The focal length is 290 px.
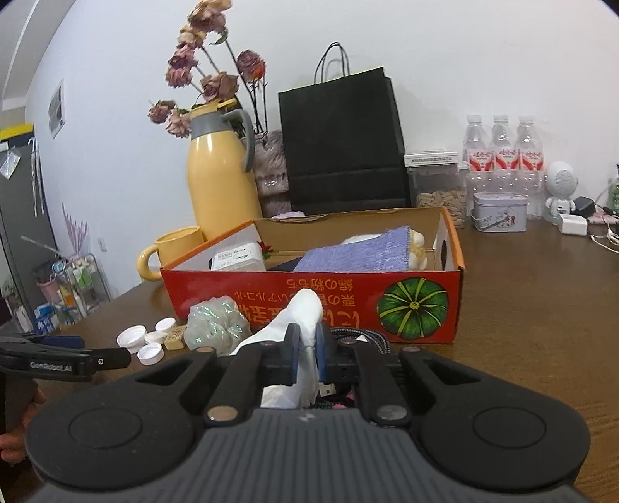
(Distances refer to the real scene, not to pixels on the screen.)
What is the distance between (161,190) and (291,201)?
631mm

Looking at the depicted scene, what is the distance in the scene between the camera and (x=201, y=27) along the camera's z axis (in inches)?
14.70

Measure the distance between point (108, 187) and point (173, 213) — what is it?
21.47 inches

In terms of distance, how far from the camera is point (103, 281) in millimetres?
1495

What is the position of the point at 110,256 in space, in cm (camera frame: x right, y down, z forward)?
(-111.0, -1.3, 134.7)

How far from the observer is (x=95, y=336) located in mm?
324

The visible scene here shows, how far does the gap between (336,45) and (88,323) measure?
2.475ft

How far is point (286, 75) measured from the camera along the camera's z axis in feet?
2.065

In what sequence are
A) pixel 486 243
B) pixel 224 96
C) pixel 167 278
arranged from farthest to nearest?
pixel 224 96
pixel 486 243
pixel 167 278

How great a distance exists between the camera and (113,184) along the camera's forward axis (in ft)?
3.666

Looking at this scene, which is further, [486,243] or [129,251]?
[129,251]

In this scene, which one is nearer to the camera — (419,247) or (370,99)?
(419,247)

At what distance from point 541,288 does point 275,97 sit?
706mm

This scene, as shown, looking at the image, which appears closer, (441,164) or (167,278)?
(167,278)

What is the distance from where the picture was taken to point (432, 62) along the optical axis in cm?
48.4

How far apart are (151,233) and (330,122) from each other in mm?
916

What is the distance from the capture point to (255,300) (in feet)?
0.892

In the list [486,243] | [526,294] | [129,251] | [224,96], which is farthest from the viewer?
[129,251]

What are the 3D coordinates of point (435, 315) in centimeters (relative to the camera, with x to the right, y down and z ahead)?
(10.0, 4.4, 21.1)

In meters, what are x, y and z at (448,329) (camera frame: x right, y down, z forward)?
(0.114, 0.057, 0.211)

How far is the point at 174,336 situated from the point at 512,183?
2.104 feet

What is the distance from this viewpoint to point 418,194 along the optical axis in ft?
1.674

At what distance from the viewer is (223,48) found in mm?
652
